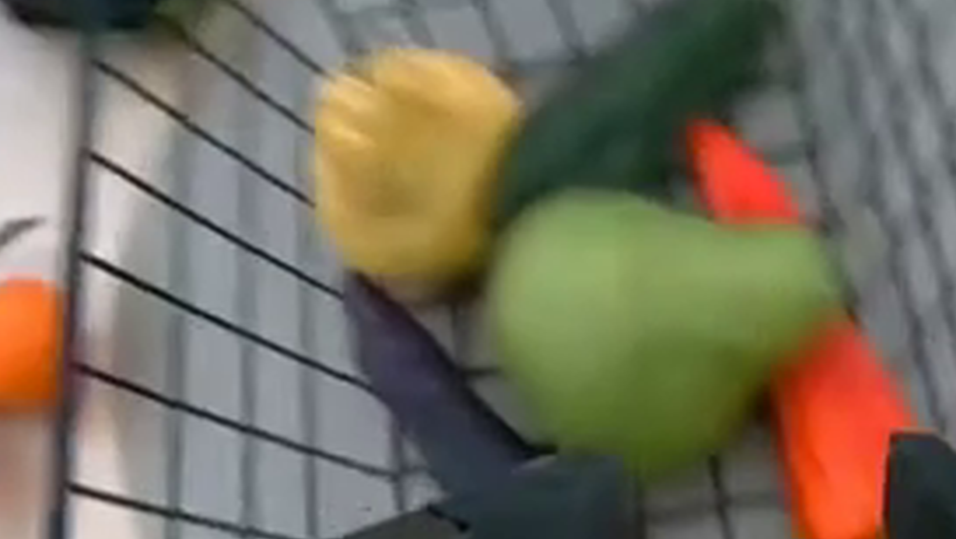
Estimate the distance that separates the green pear at pixel column 660, row 306 and the purple eggplant at pixel column 470, row 446. Roughly is fine. Write numbers in words.
Answer:
Eight centimetres.
Estimate the distance that separates the orange carrot at pixel column 838, row 400 and the cucumber at pixel column 674, row 71. Roughly is fine. Write numbers in words.
Answer:
Twelve centimetres.
For this photo, is the green pear or the purple eggplant closer to the camera?
Answer:
The green pear.
what is distance of the orange carrot to the camera
Roughly is fine. Write numbers in words.
Answer:
Thirty-one centimetres.
How wide does the green pear measure? Roughly is fine. Write numbers in words.
Answer:
Eight centimetres.
What's the camera depth reading for the cucumber? Roughly is fine. Write numbers in words.
Answer:
Thirty-five centimetres.
